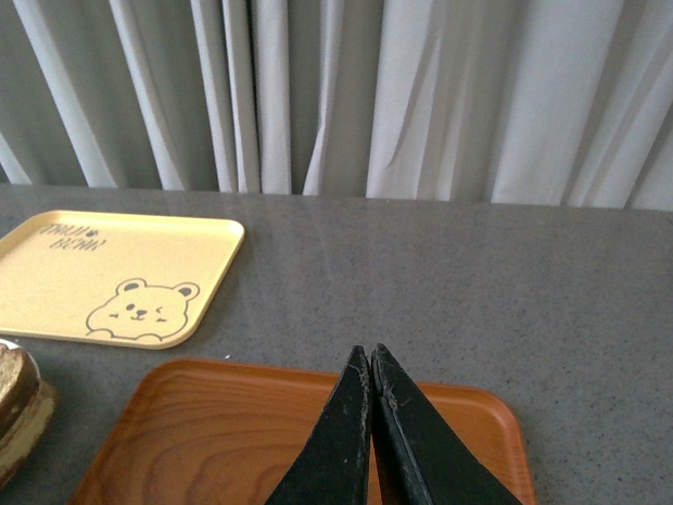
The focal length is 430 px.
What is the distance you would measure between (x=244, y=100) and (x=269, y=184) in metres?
0.13

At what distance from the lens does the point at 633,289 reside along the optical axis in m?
0.47

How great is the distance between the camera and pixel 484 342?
1.347 feet

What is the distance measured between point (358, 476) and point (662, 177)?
2.267 ft

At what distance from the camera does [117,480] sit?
303mm

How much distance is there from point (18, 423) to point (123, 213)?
15.74 inches

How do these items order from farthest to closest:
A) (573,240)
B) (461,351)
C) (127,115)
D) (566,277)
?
(127,115) → (573,240) → (566,277) → (461,351)

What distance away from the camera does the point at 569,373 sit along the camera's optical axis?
1.244ft

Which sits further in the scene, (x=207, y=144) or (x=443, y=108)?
(x=207, y=144)

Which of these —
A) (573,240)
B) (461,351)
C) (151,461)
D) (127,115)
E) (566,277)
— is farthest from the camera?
(127,115)

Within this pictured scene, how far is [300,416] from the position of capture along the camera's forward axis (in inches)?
13.55

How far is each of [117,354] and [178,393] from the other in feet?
0.28

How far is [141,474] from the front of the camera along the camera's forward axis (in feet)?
1.01

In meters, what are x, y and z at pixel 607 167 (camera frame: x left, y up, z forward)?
(-0.360, 0.112, 0.573)

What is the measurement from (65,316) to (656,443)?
0.54m

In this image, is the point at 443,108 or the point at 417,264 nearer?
the point at 417,264

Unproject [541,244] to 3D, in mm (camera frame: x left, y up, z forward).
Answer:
(-257, 9, 542)

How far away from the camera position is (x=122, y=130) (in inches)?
26.17

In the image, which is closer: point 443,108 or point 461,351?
point 461,351

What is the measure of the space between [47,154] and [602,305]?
0.82 metres

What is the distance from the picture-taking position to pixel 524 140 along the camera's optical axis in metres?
0.56

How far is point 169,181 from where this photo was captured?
680mm

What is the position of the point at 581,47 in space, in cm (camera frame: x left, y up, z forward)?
(-27.2, 22.8, 48.1)
